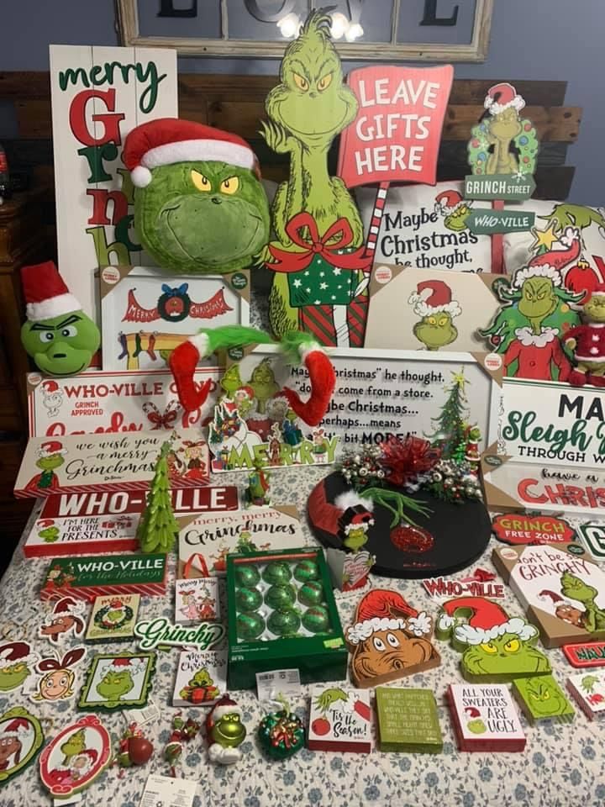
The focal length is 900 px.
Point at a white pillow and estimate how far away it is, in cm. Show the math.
Location: (427, 229)
Edges: (358, 202), (491, 252)
Apparent span = sqrt((491 - 358)^2 + (252 - 202)^2) = 142 px
Physical span ≈ 37.1 cm
Distance = focal length * physical span / apparent span = 900 * 37.1 / 142 = 235.1 cm
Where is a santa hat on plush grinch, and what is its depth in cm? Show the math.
Location: (182, 148)
Edges: (123, 148), (249, 148)
Apparent span = 249 - 123 = 126 px
Physical span ≈ 29.7 cm
Distance = focal length * physical span / apparent span = 900 * 29.7 / 126 = 212.1 cm
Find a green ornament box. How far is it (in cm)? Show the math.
Location: (297, 630)
Edges: (264, 553), (301, 681)
Apparent span = sqrt((301 - 264)^2 + (681 - 553)^2) = 133 px
Physical span ≈ 26.5 cm
Distance = focal length * physical span / apparent span = 900 * 26.5 / 133 = 179.3 cm
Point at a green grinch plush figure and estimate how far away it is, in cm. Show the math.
Location: (197, 197)
Edges: (149, 121), (240, 267)
Apparent span = sqrt((240 - 149)^2 + (267 - 121)^2) = 172 px
Physical span ≈ 40.7 cm
Distance = focal length * physical span / apparent span = 900 * 40.7 / 172 = 213.0 cm
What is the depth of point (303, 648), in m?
1.740
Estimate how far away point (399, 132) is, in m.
2.219
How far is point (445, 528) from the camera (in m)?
2.084
